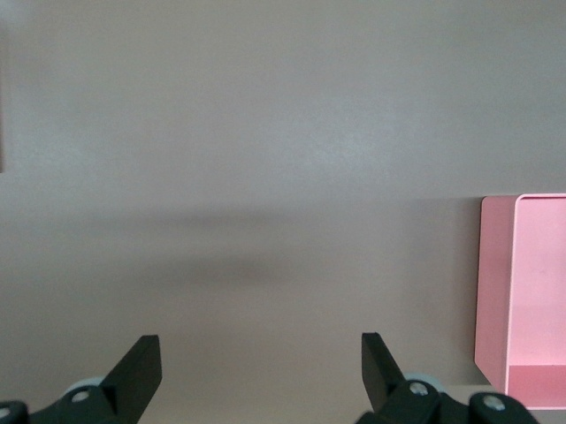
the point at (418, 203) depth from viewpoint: 571 mm
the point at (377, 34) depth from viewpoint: 542 mm
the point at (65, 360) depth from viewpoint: 613 mm
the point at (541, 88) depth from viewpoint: 547 mm
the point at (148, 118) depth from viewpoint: 564 mm
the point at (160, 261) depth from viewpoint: 590 mm
